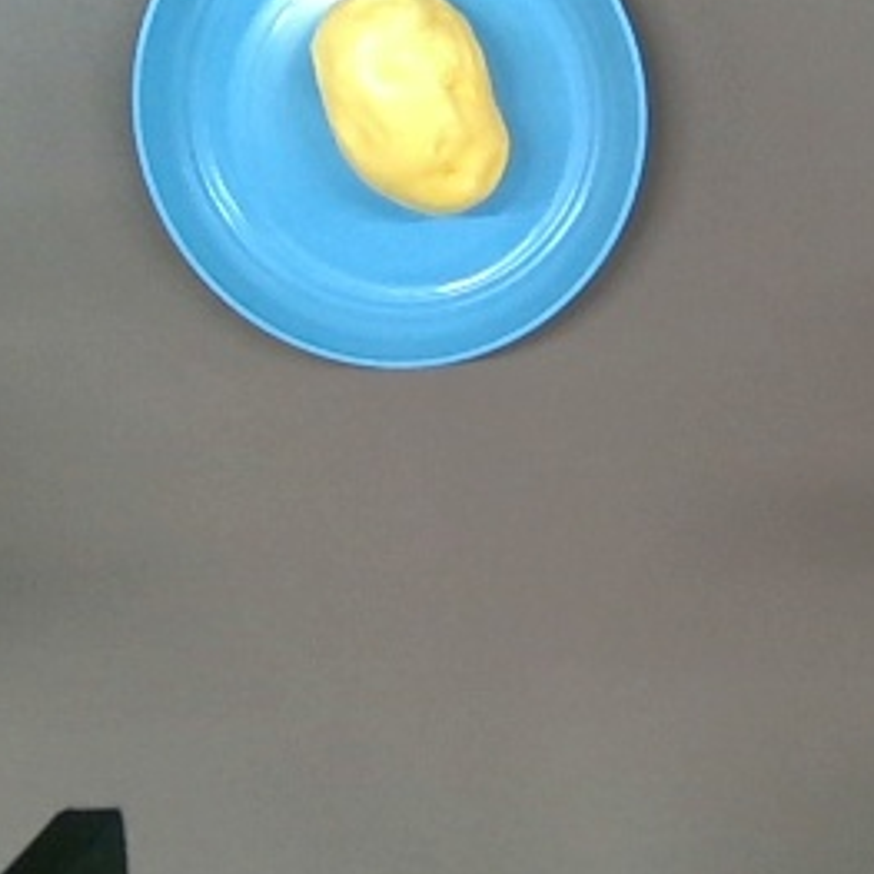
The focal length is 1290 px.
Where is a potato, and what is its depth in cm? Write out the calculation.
Position in the image: (400, 58)
Edge pixels: (329, 125), (487, 73)
Size in the image = √((487 - 329)² + (125 - 73)²) = 166 px
True size ≈ 6.1 cm
Depth = focal length × true size / size in the image = 1290 × 6.1 / 166 = 47.4 cm
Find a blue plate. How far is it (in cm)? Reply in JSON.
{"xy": [363, 280], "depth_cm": 52.8}
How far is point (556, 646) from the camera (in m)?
0.58
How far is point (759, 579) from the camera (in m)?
0.58
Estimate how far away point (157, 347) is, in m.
0.55
